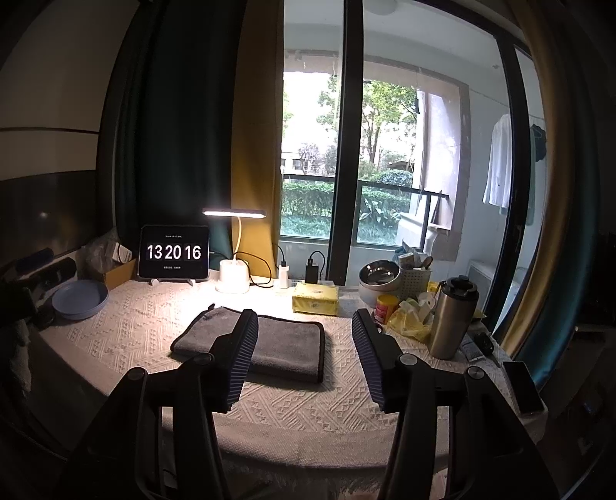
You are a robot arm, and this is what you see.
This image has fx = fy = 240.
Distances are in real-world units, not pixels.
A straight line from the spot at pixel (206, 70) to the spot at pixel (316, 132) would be 30.3 inches long.
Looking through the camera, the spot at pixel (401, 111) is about 76.4 inches away.
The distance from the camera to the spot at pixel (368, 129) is 80.5 inches.
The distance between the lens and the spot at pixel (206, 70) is 20.6 inches.
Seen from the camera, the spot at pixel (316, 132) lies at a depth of 46.9 inches.
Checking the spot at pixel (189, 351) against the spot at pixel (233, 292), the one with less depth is the spot at pixel (189, 351).
